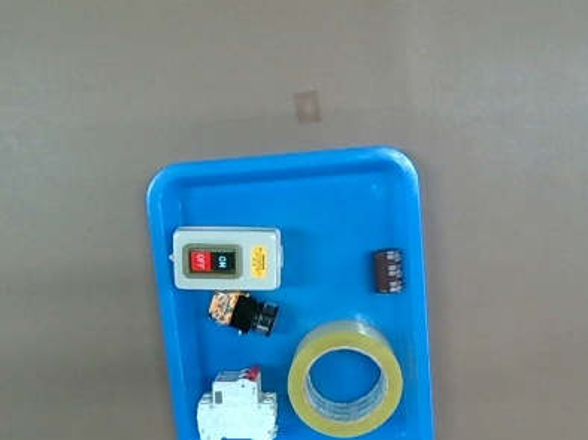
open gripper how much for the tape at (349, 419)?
11 cm
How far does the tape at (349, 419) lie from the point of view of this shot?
58 cm
